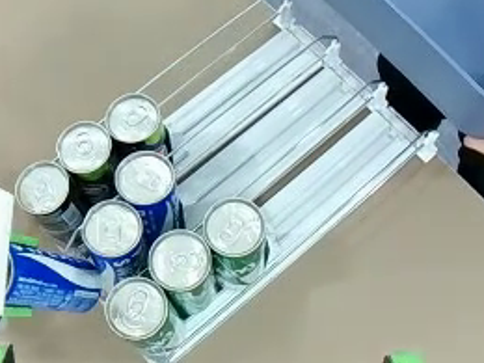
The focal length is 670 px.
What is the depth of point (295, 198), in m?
0.70
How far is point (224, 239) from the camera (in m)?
0.55
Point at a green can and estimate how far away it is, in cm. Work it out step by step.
Position in the image: (140, 319)
Edges: (123, 338), (165, 296)
Size in pixels = sqrt((165 - 123)^2 + (338 - 296)^2) = 59 px
Actual size: about 4.8 cm
Depth = focal length * actual size / size in pixels = 670 * 4.8 / 59 = 54.5 cm
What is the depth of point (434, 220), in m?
0.68
